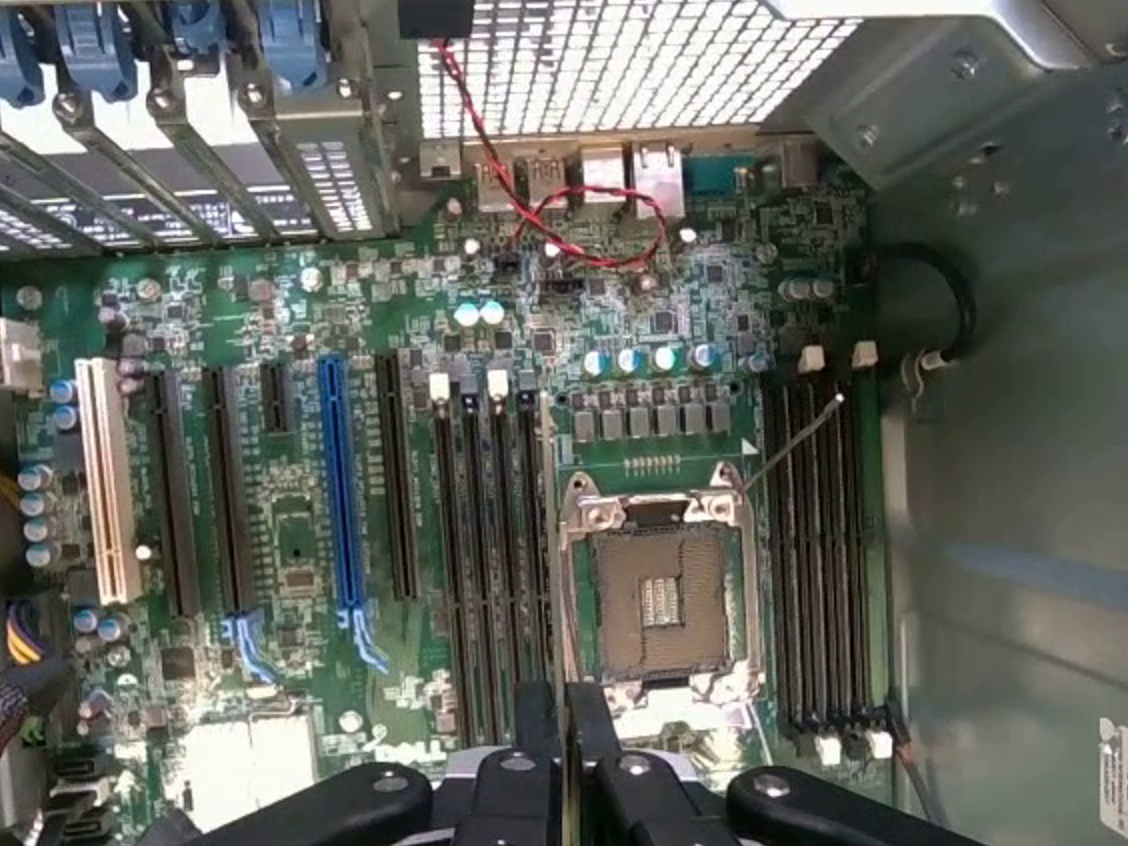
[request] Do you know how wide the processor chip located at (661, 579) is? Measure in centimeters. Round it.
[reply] A grasp on the processor chip located at (661, 579) requires a jaw opening of about 5 cm.
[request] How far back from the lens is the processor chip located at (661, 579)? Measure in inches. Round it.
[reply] The camera is separated from the processor chip located at (661, 579) by 12 in.
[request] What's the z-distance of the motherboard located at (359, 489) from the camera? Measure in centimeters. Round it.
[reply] The depth of the motherboard located at (359, 489) is 29 cm.
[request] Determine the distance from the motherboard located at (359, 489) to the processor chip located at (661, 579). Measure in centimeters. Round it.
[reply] distance from the motherboard located at (359, 489) to the processor chip located at (661, 579) is roughly 12 cm
